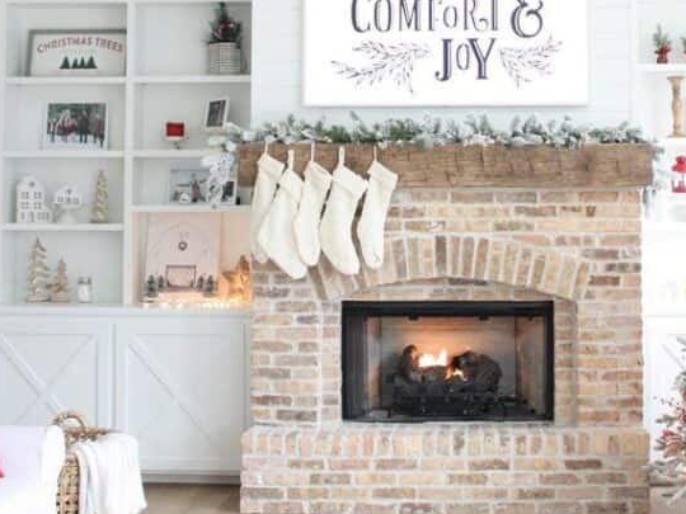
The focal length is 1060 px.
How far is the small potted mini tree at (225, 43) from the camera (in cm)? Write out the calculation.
Endpoints: (223, 2), (225, 75)
Actual size ≈ 37.2 cm
Size in pixels = √((225 - 223)² + (75 - 2)²) = 73 px
Depth = focal length · actual size / size in pixels = 1060 · 37.2 / 73 = 540.2 cm
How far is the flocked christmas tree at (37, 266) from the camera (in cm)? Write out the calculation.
Endpoints: (39, 238), (33, 303)
Actual size ≈ 33.2 cm
Size in pixels = √((39 - 33)² + (303 - 238)²) = 65 px
Depth = focal length · actual size / size in pixels = 1060 · 33.2 / 65 = 541.4 cm
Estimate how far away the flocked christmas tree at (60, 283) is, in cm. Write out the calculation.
Endpoints: (60, 258), (60, 303)
Actual size ≈ 23.0 cm
Size in pixels = 303 - 258 = 45 px
Depth = focal length · actual size / size in pixels = 1060 · 23.0 / 45 = 541.8 cm
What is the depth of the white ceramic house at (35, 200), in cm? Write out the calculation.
Endpoints: (31, 176), (31, 223)
Actual size ≈ 24.5 cm
Size in pixels = 223 - 176 = 47 px
Depth = focal length · actual size / size in pixels = 1060 · 24.5 / 47 = 552.6 cm
